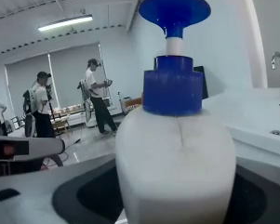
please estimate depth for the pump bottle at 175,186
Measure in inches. Looks like 2.6 inches.
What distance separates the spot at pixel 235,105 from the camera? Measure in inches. The depth is 24.5 inches.
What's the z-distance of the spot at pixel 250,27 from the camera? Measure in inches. Estimated at 26.0 inches.
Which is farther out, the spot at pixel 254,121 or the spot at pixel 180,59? That's the spot at pixel 254,121.
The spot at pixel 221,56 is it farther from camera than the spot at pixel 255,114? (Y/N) Y
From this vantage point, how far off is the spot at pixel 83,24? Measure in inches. The camera is 133.4 inches from the spot at pixel 83,24.
